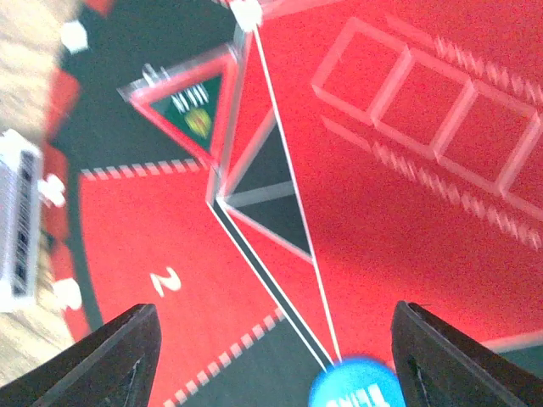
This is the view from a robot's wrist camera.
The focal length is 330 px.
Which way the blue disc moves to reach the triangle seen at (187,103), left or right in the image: left.
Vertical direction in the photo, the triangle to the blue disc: down.
